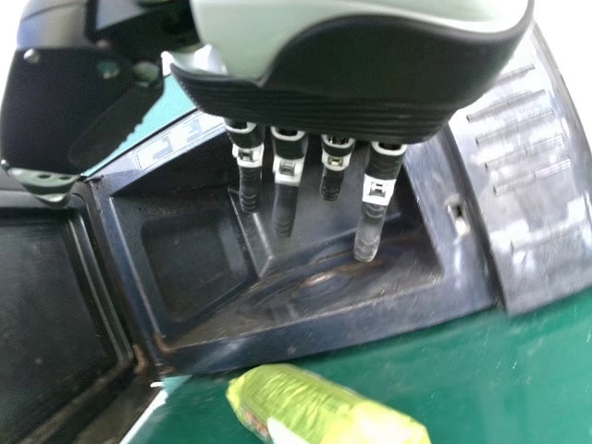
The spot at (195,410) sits 26.3 cm from the camera.
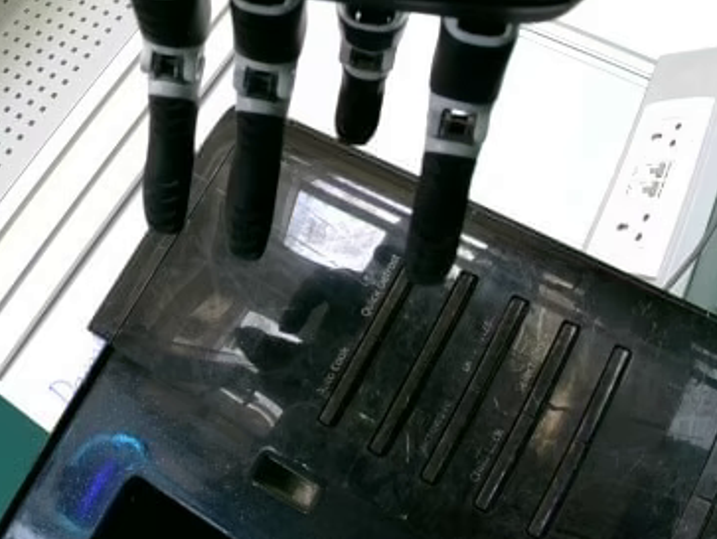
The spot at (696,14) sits 67.4 cm from the camera.
